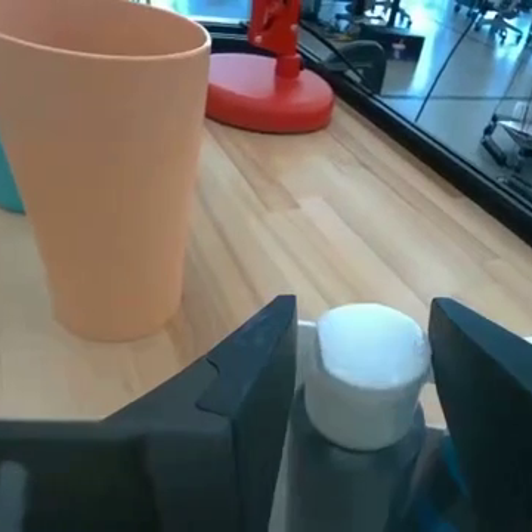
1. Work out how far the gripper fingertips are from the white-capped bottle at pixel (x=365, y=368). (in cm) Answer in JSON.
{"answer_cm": 1.0}
